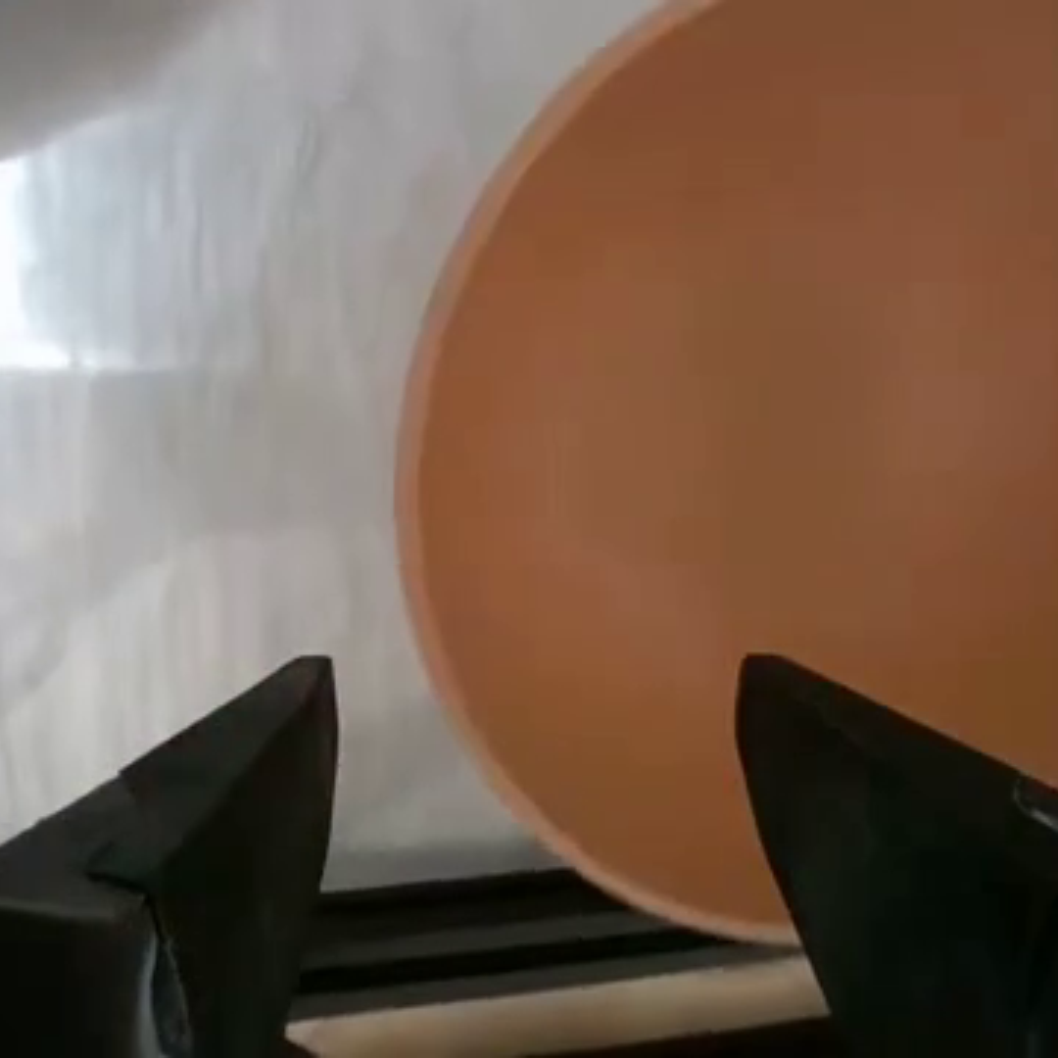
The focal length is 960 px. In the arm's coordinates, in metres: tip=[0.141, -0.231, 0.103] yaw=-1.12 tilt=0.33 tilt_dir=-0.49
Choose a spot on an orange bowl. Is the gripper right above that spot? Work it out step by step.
Orange bowl: pixel (883, 442)
Spot straight below the gripper: (373, 556)
Error right in the picture ≈ 0.103 m
Error up in the picture ≈ 0.025 m
Picture right, in the arm's axes = (cos(yaw), sin(yaw)) = (cos(-1.12), sin(-1.12)) = (0.436, -0.900)
Picture up, in the arm's axes = (-sin(yaw), cos(yaw)) = (0.900, 0.436)
Move = error right × picture right + error up × picture up = 0.103 × (0.436, -0.900) + 0.025 × (0.900, 0.436) = (0.067, -0.082) m
Goal = tip + move = (0.141, -0.231) + (0.067, -0.082) = (0.208, -0.313) m
Distance to move = √(0.067² + (-0.082)²) = 0.106 m
Lined up (within 0.02 m)? 0.106 ≥ 0.02, so no
